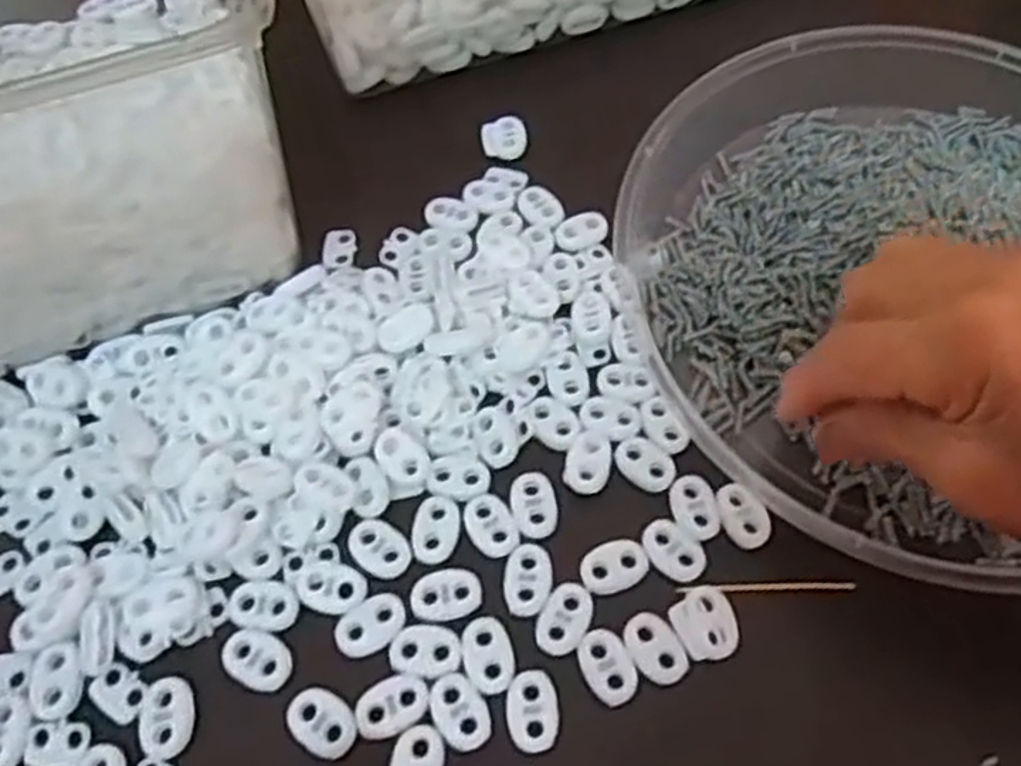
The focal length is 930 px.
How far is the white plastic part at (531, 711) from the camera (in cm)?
28.3
